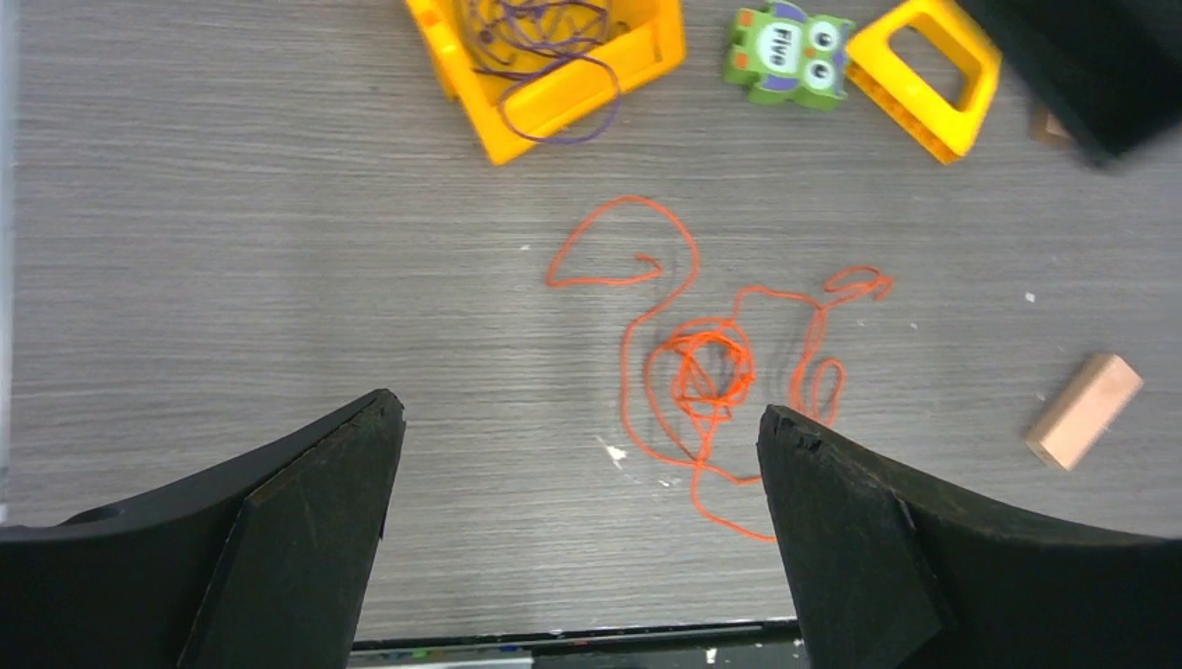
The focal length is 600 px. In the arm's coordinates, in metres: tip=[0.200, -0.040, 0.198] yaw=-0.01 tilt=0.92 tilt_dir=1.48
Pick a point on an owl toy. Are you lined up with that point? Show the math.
Owl toy: pixel (785, 56)
Spot straight below the gripper: (550, 382)
Error right in the picture ≈ 0.133 m
Error up in the picture ≈ 0.184 m
Picture right, in the arm's axes = (cos(yaw), sin(yaw)) = (cos(-0.01), sin(-0.01)) = (1.000, -0.010)
Picture up, in the arm's axes = (-sin(yaw), cos(yaw)) = (0.010, 1.000)
Move = error right · picture right + error up · picture up = 0.133 · (1.000, -0.010) + 0.184 · (0.010, 1.000) = (0.135, 0.183) m
New position = tip + move = (0.200, -0.040) + (0.135, 0.183) = (0.335, 0.143) m
Length of the move = √(0.135² + 0.183²) = 0.227 m
Lined up (within 0.02 m)? 0.227 ≥ 0.02, so no
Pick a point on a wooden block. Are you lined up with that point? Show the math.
Wooden block: pixel (1106, 383)
Spot straight below the gripper: (550, 382)
Error right in the picture ≈ 0.336 m
Error up in the picture ≈ -0.004 m
Picture right, in the arm's axes = (cos(yaw), sin(yaw)) = (cos(-0.01), sin(-0.01)) = (1.000, -0.010)
Picture up, in the arm's axes = (-sin(yaw), cos(yaw)) = (0.010, 1.000)
Move = error right · picture right + error up · picture up = 0.336 · (1.000, -0.010) + (-0.004) · (0.010, 1.000) = (0.336, -0.007) m
New position = tip + move = (0.200, -0.040) + (0.336, -0.007) = (0.536, -0.047) m
Length of the move = √(0.336² + (-0.007)²) = 0.336 m
Lined up (within 0.02 m)? 0.336 ≥ 0.02, so no
